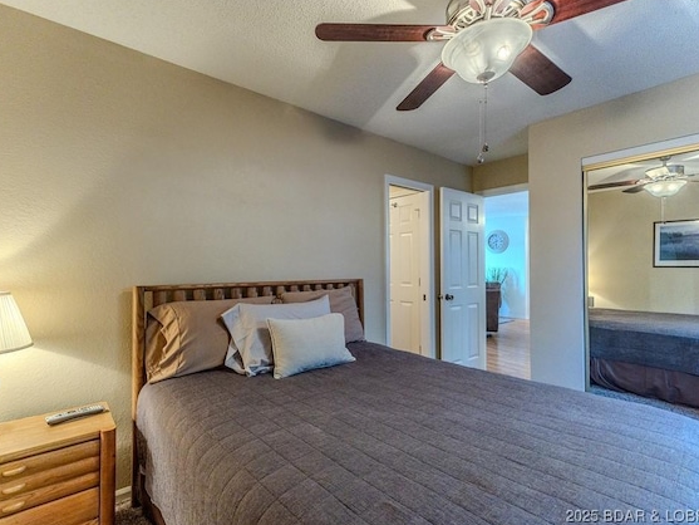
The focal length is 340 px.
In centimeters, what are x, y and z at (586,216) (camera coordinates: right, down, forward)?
(206, -40, 297)

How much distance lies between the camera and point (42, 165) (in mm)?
1743

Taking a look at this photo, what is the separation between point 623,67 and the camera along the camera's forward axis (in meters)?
2.28

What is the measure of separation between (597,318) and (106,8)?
406 cm

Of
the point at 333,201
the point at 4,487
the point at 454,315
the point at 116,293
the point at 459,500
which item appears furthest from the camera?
the point at 454,315

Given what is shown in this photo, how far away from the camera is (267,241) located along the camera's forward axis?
2.61 m

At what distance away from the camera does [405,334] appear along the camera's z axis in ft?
13.2

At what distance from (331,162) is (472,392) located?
2.20m

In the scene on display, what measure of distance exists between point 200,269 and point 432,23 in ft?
6.66

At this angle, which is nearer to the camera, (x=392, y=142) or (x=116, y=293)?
(x=116, y=293)

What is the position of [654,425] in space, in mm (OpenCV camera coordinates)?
(1114, 595, 1254)

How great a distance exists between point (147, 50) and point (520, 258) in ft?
27.8

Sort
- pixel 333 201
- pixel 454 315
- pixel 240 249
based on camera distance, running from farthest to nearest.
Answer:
pixel 454 315, pixel 333 201, pixel 240 249

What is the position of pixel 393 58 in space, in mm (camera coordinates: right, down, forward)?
(273, -1269, 2118)

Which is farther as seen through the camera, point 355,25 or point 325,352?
point 325,352

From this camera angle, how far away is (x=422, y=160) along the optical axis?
12.7 feet

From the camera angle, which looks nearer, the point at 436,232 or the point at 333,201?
the point at 333,201

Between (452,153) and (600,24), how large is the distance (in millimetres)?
2134

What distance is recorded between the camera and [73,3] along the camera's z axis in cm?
167

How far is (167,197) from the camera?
7.02 feet

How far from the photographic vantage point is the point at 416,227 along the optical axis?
3969 millimetres

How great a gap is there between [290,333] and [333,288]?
106 cm

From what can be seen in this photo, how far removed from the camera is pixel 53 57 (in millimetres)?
1790
